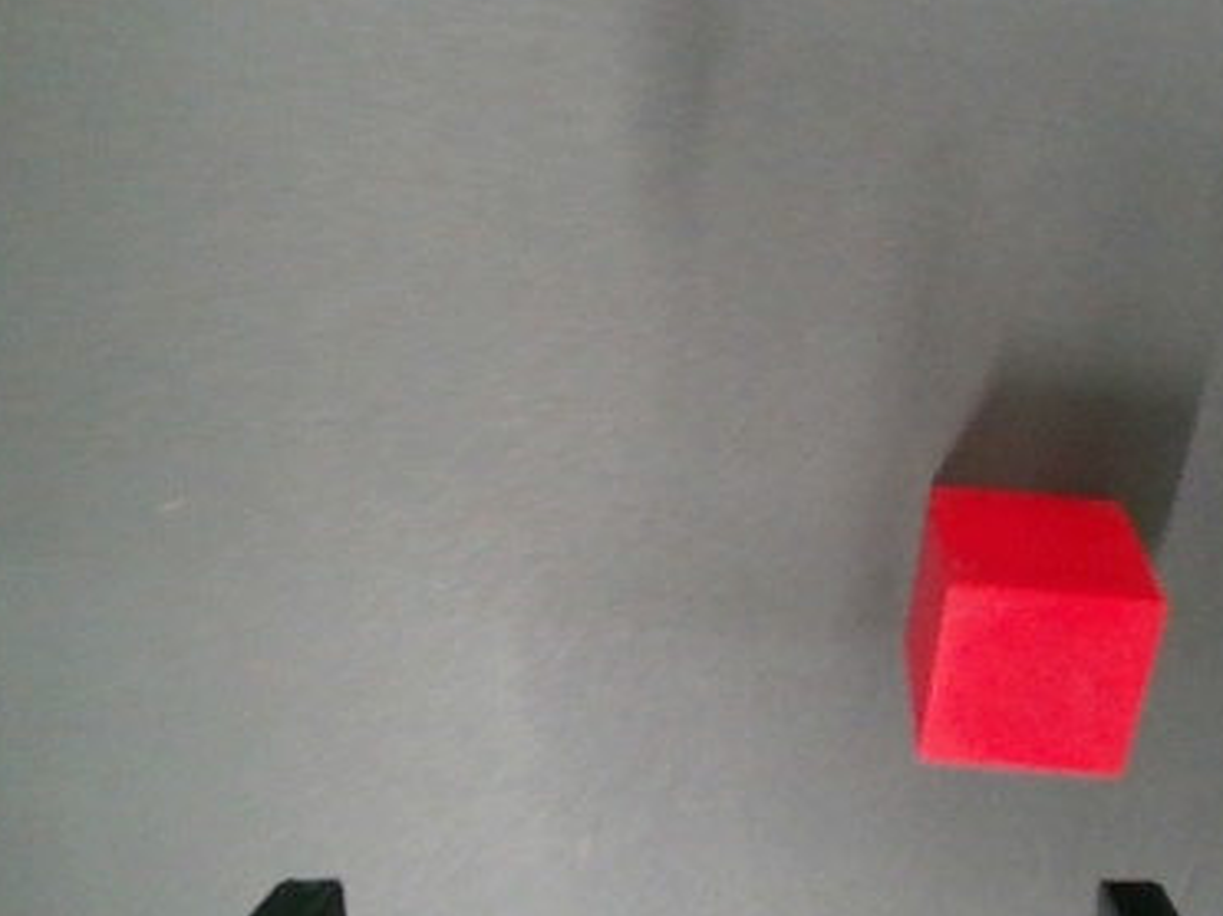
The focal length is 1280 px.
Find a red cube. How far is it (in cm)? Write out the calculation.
Location: (1040, 607)
Opposite edges: (1022, 770), (1047, 495)
Size in the image = sqrt((1047 - 1022)^2 + (770 - 495)^2) = 276 px
Actual size: about 4.7 cm
Depth = focal length * actual size / size in the image = 1280 * 4.7 / 276 = 21.8 cm
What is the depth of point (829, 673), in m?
0.25
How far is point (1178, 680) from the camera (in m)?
0.25
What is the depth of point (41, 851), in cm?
27.1
